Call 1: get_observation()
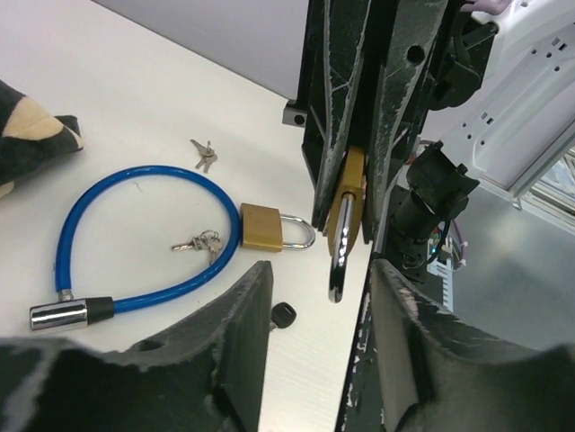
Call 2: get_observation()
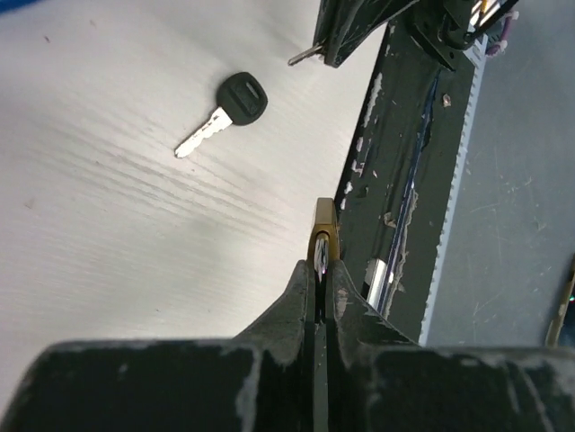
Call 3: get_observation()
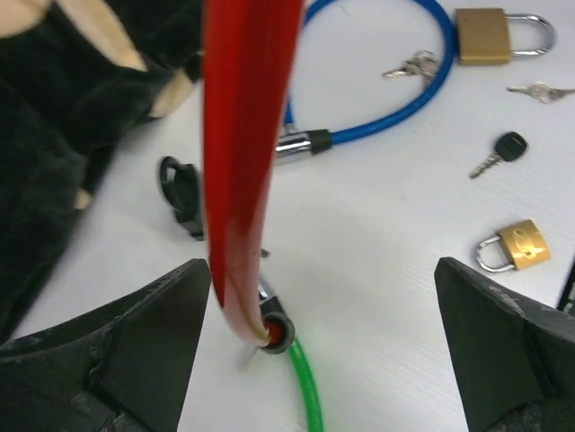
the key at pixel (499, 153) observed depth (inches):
13.4
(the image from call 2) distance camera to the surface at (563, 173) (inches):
19.2
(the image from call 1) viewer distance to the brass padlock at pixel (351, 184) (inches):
5.9
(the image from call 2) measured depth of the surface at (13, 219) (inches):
6.6
